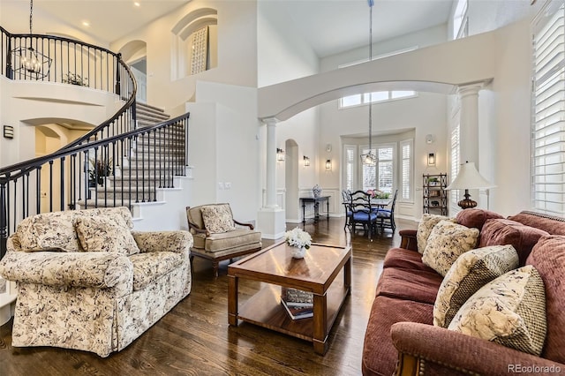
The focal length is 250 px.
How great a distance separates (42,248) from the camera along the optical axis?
1895 millimetres

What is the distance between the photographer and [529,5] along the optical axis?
2346 millimetres

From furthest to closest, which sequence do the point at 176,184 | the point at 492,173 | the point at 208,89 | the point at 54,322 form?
the point at 208,89
the point at 176,184
the point at 492,173
the point at 54,322

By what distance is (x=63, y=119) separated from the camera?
5398mm

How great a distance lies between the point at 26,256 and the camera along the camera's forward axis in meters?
1.79

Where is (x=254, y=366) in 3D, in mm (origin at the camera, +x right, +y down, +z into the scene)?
(-183, 1177, 1656)

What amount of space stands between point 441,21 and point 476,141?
18.4 feet

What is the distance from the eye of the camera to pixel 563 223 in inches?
60.3

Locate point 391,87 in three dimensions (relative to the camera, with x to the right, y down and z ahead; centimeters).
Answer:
(189, -174, 436)

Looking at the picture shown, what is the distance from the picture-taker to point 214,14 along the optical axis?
6.59 m

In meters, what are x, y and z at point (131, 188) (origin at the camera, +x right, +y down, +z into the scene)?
(-2.28, 0.01, 3.80)

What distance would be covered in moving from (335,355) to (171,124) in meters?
4.13

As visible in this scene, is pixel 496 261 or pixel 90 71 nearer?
pixel 496 261

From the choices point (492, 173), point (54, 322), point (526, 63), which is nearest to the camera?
point (54, 322)

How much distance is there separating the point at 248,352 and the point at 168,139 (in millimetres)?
3826

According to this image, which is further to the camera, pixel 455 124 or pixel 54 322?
pixel 455 124

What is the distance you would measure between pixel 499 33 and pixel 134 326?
16.5 feet

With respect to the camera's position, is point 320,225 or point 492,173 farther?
point 320,225

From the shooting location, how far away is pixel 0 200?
218cm

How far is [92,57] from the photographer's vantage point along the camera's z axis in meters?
7.63

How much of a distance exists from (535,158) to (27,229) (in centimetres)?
421

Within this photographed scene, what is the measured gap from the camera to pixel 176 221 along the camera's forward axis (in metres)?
4.07

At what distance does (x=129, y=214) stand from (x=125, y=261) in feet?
3.29
